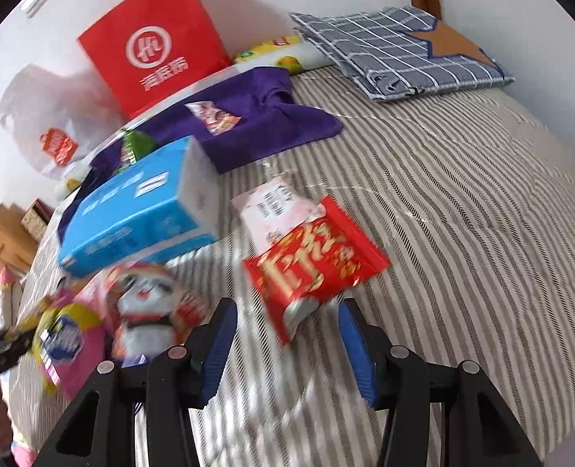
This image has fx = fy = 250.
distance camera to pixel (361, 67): 9.3 inches.
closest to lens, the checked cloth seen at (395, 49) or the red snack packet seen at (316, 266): The red snack packet.
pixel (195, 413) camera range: 4.5 inches.
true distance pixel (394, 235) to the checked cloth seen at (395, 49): 12.0 inches.
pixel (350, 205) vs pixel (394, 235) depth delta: 1.0 inches.
